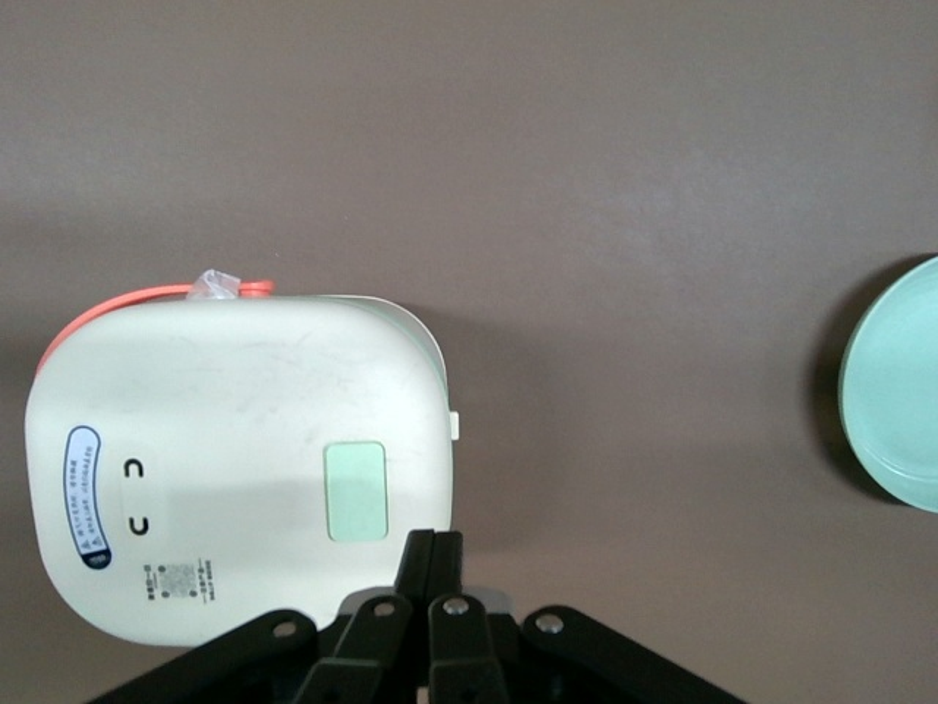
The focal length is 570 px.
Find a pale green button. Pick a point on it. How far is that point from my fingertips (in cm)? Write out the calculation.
Where the fingertips would meet: at (440, 547), depth ≈ 15.5 cm
Pale green button: at (355, 492), depth ≈ 24.1 cm
Ahead = object depth - fingertip depth = 24.1 - 15.5 = 8.6 cm
Right of the fingertips ≈ -4.2 cm
Down from the fingertips ≈ 0.6 cm
Total distance = √(ahead² + right² + down²) = √(8.6² + (-4.2)² + 0.6²) = 9.6 cm
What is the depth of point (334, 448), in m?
0.237
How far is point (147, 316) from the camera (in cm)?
23.9
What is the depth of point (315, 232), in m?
0.407
